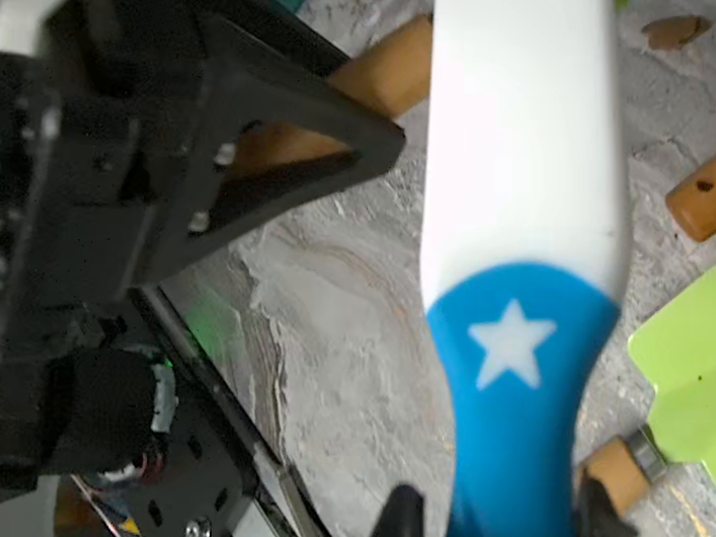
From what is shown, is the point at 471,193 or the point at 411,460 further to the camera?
the point at 411,460

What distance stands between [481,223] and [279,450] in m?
0.314

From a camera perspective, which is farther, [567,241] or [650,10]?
[650,10]

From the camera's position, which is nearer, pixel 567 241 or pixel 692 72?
pixel 567 241

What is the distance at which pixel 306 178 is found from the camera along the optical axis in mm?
205

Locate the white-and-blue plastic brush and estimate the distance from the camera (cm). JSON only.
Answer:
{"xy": [525, 50], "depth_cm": 10.7}

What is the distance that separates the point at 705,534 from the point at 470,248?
208 millimetres

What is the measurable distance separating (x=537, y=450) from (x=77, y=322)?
11.1 centimetres

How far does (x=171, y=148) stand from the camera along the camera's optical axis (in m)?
0.154

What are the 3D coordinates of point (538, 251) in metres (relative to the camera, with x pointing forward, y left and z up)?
(0.098, -0.027, 0.002)

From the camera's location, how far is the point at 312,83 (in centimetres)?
17.9

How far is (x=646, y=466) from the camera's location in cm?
25.3

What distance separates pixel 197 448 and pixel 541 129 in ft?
1.185

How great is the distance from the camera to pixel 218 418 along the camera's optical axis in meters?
0.424

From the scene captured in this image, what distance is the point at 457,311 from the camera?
0.100 m

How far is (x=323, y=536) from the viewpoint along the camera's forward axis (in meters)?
0.368

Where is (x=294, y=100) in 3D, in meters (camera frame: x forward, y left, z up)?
(0.172, 0.015, 0.039)

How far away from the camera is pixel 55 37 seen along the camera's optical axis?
14.2 cm
